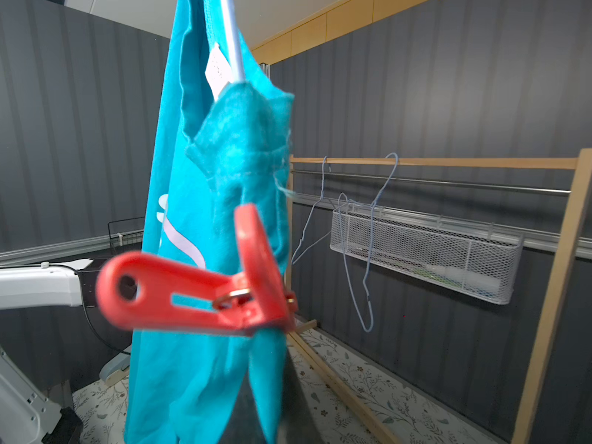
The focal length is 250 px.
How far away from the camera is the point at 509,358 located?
619 mm

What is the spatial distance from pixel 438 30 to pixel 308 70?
380 mm

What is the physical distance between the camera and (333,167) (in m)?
0.837

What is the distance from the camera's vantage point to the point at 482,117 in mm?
568

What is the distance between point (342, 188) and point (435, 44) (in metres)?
0.400

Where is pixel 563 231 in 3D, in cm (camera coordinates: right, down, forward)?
(30.8, 1.0, 32.1)

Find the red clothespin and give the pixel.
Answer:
(198, 293)

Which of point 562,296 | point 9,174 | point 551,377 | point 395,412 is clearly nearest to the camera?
point 562,296

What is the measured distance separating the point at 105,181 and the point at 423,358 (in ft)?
3.309

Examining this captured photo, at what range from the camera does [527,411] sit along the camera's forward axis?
37.2 cm

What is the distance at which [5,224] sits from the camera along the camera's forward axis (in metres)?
0.513

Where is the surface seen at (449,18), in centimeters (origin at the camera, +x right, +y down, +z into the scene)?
(33.5, -41.9, 57.5)

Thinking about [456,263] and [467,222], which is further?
[467,222]

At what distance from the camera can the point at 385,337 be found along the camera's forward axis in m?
0.817

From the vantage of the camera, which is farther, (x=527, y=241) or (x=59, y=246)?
(x=59, y=246)

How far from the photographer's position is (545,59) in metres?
0.496

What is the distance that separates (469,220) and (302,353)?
0.593 m

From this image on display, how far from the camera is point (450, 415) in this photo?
2.211 feet
